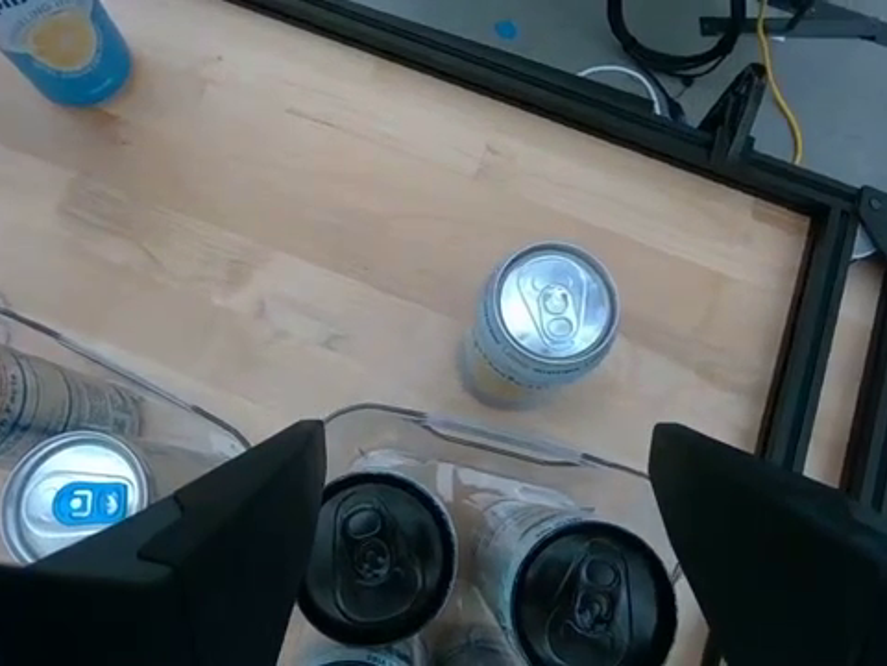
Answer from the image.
Question: Viewing the camera frame through a mirror by mistake, on which side of the gripper would the blue can located at 56,36 seem to be, left or right?
Answer: right

Question: To crop the blue can located at 56,36 out of this picture while leaving the black-topped soda can located at 381,574 in, which edge, right or left, should the crop come from?
Answer: left

Question: Suppose someone stood far beyond both objects, looking straight back toward the camera. Which would be nearer to them, the black-topped soda can located at 381,574 or the blue can located at 56,36?
Answer: the blue can

Question: If the gripper traveled in a straight line from the camera to each object, which trip would be longer, the blue can located at 56,36 or the black-topped soda can located at 381,574?
Answer: the blue can

